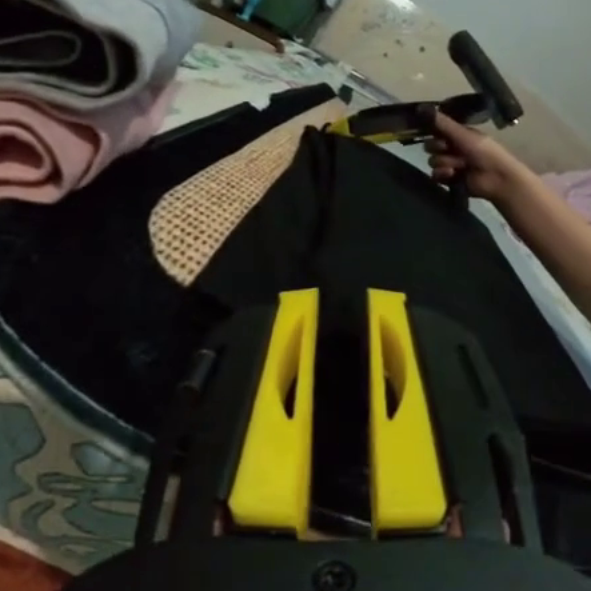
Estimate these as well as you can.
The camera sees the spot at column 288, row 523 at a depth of 2.4 inches.
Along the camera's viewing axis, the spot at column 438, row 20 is 77.9 inches out.
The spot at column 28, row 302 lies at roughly 5.7 inches from the camera.
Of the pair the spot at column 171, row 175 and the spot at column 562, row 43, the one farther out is the spot at column 562, row 43.
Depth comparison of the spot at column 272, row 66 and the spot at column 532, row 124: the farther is the spot at column 532, row 124.
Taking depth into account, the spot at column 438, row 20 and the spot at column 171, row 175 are 104.4 inches apart.
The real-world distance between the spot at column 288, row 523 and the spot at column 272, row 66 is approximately 52.1 inches.
